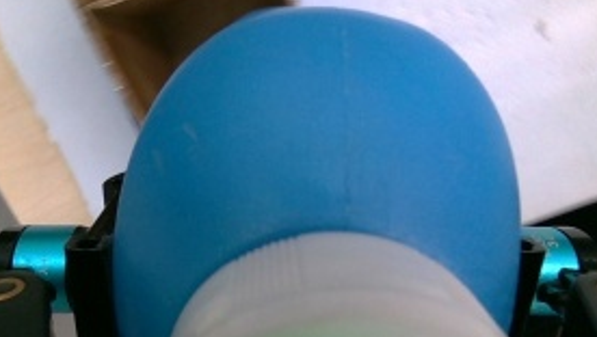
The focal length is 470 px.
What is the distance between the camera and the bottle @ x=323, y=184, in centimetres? 8.0 cm
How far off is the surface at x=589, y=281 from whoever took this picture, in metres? 0.089 m
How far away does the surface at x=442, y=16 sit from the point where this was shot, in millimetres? 400 mm
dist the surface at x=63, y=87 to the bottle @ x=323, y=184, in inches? 14.8 in
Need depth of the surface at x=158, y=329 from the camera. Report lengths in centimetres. 8.2 cm
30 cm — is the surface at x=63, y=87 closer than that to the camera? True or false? false
